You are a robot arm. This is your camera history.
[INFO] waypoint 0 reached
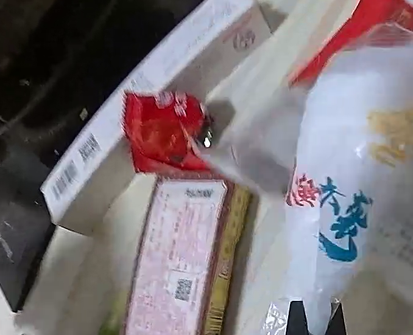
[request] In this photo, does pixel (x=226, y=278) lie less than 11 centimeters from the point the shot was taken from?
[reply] nope
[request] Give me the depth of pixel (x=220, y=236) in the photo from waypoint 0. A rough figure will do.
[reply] 19 centimeters
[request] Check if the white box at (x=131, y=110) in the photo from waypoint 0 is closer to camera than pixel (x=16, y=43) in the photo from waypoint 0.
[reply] yep
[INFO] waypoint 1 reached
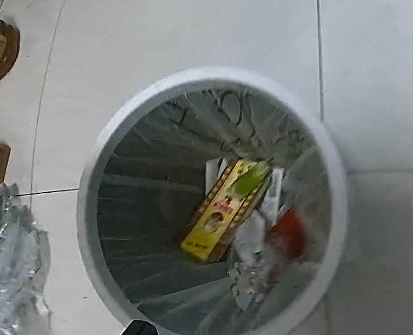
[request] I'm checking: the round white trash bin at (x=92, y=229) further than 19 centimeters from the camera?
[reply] yep
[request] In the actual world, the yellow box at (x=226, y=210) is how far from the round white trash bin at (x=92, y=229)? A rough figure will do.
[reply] 17 centimeters
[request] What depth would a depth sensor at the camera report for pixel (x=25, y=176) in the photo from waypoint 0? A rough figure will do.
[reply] 37 centimeters
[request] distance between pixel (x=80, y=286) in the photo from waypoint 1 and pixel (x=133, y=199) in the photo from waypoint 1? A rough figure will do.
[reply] 33 centimeters
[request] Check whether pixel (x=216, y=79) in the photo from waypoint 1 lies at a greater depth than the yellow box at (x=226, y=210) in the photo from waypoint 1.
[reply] nope
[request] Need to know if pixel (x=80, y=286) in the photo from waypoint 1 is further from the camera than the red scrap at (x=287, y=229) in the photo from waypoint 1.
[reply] yep
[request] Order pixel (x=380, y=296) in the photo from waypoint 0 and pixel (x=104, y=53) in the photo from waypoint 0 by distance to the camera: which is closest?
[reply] pixel (x=380, y=296) in the photo from waypoint 0
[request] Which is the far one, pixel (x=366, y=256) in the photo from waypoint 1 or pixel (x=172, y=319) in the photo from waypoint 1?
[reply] pixel (x=366, y=256) in the photo from waypoint 1
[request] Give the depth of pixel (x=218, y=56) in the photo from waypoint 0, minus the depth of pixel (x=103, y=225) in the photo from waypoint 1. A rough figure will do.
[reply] -10 centimeters
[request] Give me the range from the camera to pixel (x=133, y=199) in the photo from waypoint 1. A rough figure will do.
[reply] 39 centimeters
